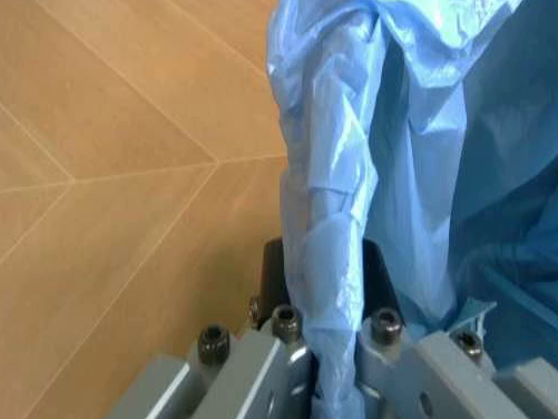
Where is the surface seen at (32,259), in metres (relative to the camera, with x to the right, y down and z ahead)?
(-0.311, 0.047, 0.455)

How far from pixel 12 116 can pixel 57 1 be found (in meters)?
0.188

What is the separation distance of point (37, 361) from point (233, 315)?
0.743 ft

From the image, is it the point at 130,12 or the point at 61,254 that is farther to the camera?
the point at 130,12

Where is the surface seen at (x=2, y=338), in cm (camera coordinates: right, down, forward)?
(-32.3, 11.3, 41.8)

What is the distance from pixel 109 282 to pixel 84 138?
17.9 centimetres

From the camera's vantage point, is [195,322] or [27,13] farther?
[27,13]

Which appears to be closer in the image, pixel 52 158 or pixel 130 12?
pixel 52 158

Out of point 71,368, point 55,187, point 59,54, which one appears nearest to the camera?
point 71,368

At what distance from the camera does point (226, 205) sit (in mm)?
494

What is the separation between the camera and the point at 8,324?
423 mm

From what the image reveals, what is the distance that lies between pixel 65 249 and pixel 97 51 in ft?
0.858

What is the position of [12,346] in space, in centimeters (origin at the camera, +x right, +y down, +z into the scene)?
(-30.9, 11.9, 41.5)

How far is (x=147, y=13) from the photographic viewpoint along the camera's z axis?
0.627 m

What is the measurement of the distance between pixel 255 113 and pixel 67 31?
334 mm

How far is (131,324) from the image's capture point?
0.429 meters

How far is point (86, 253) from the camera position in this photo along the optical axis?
0.460 metres

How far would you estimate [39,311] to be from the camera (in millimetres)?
430

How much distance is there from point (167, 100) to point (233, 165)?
0.136m

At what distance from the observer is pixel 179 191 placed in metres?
0.500

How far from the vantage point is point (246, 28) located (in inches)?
24.53

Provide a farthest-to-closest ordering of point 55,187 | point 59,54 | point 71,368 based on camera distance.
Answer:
point 59,54 → point 55,187 → point 71,368

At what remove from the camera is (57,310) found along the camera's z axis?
432 mm
